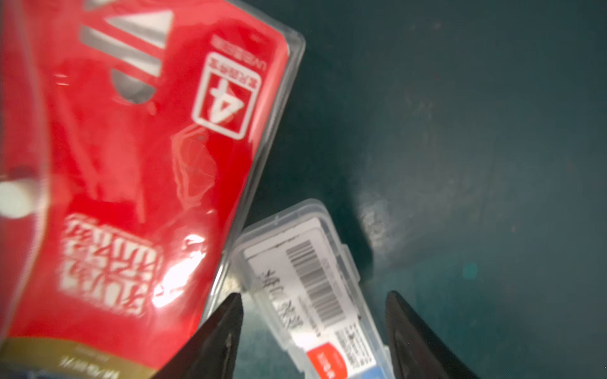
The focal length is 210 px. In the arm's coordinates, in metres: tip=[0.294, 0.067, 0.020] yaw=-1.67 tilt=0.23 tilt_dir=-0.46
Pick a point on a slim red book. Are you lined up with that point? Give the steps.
Slim red book: pixel (131, 165)
Going straight down, the gripper lands at: (304, 309)
Offset right in the image ≈ -0.063 m
Offset up in the image ≈ 0.061 m
Image right, in the arm's axes = (cos(yaw), sin(yaw)) = (cos(-1.67), sin(-1.67)) = (-0.099, -0.995)
Image up, in the arm's axes = (-sin(yaw), cos(yaw)) = (0.995, -0.099)
Move = offset right · image right + offset up · image up = -0.063 · (-0.099, -0.995) + 0.061 · (0.995, -0.099) = (0.067, 0.057) m
Goal = tip + move = (0.294, 0.067) + (0.067, 0.057) = (0.361, 0.124) m
Length of the move = √(0.067² + 0.057²) = 0.088 m
Lined up (within 0.02 m)? 0.088 ≥ 0.02, so no
